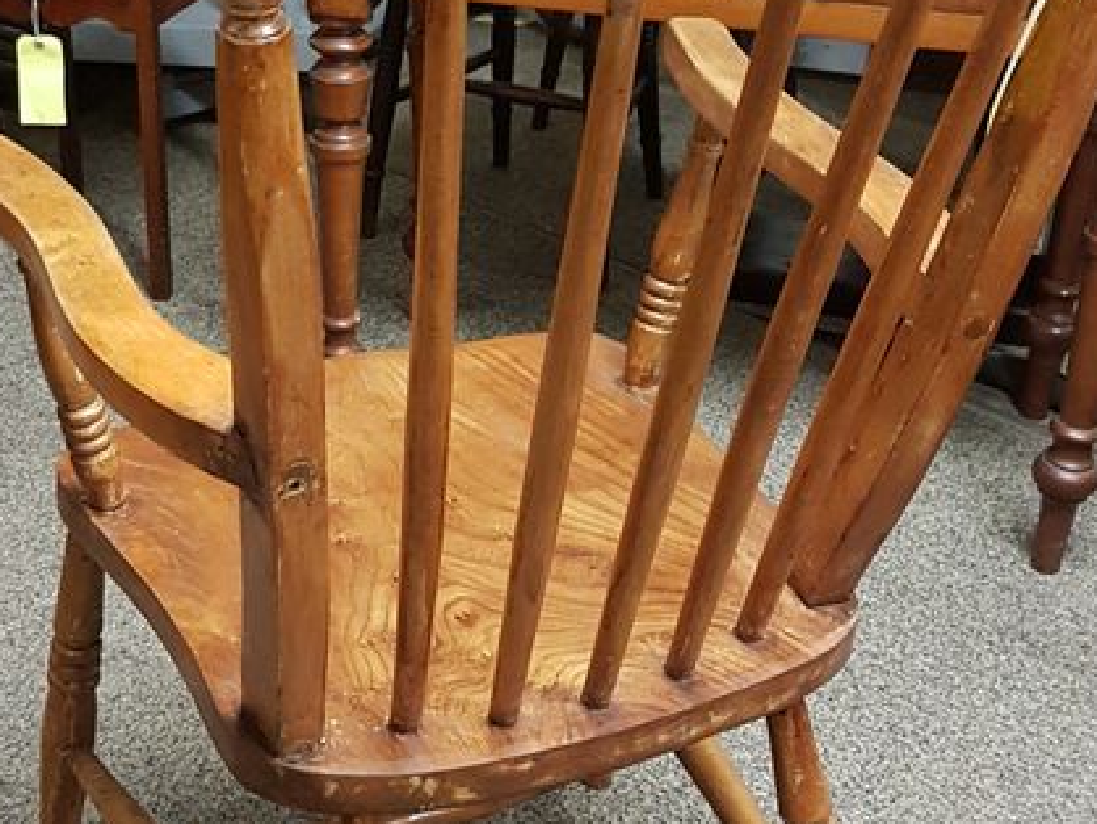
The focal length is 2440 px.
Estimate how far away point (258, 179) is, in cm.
137.0
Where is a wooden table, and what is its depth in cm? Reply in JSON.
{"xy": [848, 6], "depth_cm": 235.9}
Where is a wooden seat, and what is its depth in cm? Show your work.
Location: (481, 526)
Edges: (103, 562), (848, 625)
Size in the image = √((848 - 103)² + (625 - 562)²) = 748 px
True size ≈ 50.8 cm
Depth = focal length · true size / size in the image = 2440 · 50.8 / 748 = 165.7 cm
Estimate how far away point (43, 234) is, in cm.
163.2
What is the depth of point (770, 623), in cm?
163.4
